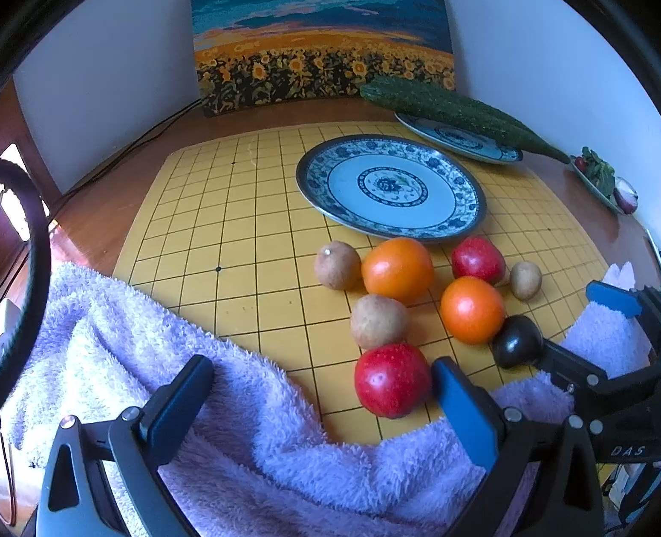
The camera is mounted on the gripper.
quick check: the surface at (458, 379) or the surface at (140, 132) closer to cam?
A) the surface at (140, 132)
B) the surface at (458, 379)
B

Next: the surface at (518, 344) or the surface at (114, 287), which is closer to the camera?
A) the surface at (114, 287)
B) the surface at (518, 344)
B

Which is nearer to the camera, would you say: the surface at (311, 376) or the surface at (442, 433)?
A) the surface at (442, 433)
B) the surface at (311, 376)
A

Compute the depth of the surface at (351, 92) in camera coordinates.
A) 15.1 inches
B) 7.0 inches
C) 3.3 inches
D) 32.4 inches
A

How long would a straight line from the surface at (114, 287) to the surface at (518, 344) be?
A) 13.4 inches
B) 9.1 inches
C) 19.5 inches
B

